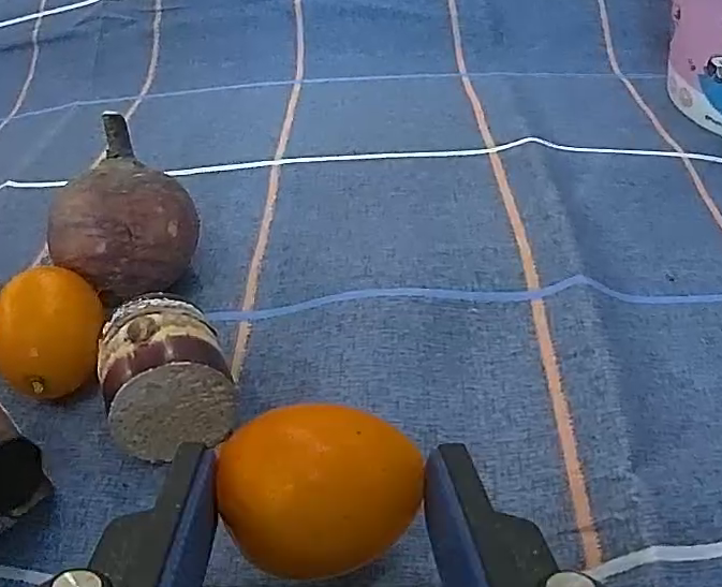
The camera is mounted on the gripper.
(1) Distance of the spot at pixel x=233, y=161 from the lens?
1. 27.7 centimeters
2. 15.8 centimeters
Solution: 1
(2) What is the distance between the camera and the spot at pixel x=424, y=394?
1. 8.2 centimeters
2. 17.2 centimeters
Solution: 2
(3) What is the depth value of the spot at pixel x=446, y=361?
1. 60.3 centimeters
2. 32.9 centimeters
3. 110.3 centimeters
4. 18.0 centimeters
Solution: 4
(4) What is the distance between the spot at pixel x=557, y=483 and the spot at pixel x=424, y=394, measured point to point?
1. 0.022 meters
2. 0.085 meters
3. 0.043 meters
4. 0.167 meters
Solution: 3
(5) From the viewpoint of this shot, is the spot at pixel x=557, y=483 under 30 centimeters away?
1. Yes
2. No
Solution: 1
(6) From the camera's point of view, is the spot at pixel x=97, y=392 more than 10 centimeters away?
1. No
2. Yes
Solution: 2
